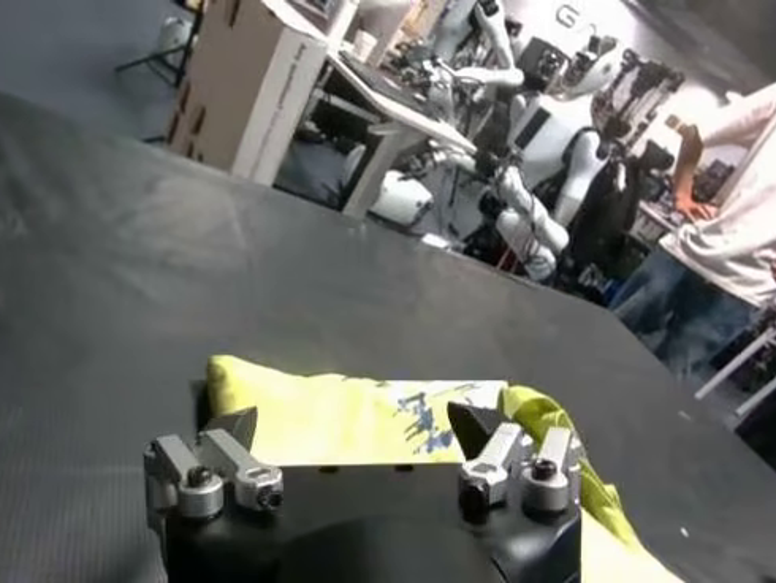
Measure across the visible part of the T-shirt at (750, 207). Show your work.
Actual size ≈ 64.4 cm
Edges: (750, 95), (750, 301)
Size in pixels = 301 - 95 = 206 px
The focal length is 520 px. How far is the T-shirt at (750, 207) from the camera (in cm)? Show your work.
Depth = focal length × actual size / size in pixels = 520 × 64.4 / 206 = 162.6 cm
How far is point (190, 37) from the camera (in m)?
3.31
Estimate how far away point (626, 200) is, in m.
2.96
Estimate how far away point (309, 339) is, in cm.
39.9
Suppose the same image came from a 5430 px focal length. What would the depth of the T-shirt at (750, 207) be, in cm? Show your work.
Depth = focal length × actual size / size in pixels = 5430 × 64.4 / 206 = 1697.5 cm
